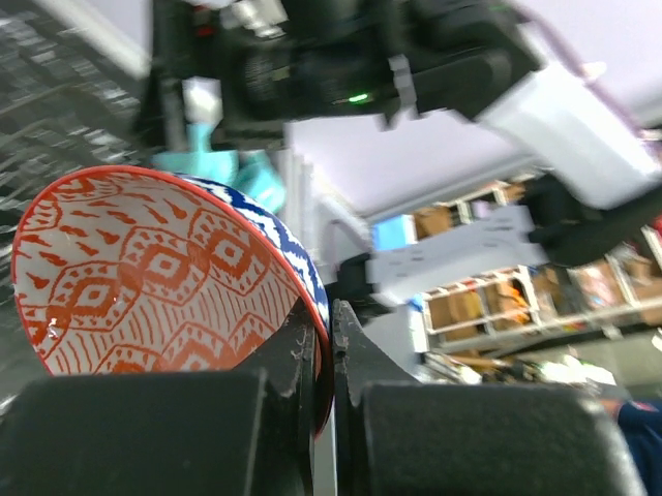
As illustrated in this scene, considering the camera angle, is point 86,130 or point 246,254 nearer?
point 246,254

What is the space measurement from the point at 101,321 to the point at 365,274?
1.285 ft

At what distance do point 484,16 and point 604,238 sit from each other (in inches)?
10.15

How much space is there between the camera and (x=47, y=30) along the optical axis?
394 millimetres

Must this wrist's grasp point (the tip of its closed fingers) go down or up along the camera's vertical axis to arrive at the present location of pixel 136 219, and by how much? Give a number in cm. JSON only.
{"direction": "up", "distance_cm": 3.1}

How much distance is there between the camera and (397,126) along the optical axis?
72.2cm

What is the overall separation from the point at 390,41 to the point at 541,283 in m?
3.417

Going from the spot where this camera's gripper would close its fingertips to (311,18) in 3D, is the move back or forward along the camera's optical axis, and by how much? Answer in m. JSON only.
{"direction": "forward", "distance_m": 0.077}

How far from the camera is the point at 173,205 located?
140 mm

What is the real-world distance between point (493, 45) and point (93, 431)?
26.5cm

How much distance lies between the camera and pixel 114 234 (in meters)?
0.152

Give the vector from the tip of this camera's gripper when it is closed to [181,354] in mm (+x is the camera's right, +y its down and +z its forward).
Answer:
(-63, 25, 23)

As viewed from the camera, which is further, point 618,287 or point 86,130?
point 618,287

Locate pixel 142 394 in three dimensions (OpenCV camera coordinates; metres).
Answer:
(-0.016, 0.012, 0.033)

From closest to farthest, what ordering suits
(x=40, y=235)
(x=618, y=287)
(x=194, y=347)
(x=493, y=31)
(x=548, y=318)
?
(x=40, y=235) → (x=194, y=347) → (x=493, y=31) → (x=618, y=287) → (x=548, y=318)

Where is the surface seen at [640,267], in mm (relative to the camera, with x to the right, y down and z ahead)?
(2247, 112, 2906)

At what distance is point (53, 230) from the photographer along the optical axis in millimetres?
143

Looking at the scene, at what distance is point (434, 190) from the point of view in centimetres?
89.3

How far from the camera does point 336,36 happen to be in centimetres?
23.2

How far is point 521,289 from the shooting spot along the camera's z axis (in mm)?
3250

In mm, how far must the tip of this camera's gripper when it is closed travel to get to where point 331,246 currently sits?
616

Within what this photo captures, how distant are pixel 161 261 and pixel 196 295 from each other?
19 mm

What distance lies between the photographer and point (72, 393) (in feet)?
0.109

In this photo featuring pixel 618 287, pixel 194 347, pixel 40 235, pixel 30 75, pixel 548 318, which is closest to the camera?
pixel 40 235

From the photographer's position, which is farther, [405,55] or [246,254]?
[405,55]

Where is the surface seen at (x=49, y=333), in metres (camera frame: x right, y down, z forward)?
(-0.110, 0.032, 0.155)

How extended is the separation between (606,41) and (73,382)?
0.765 m
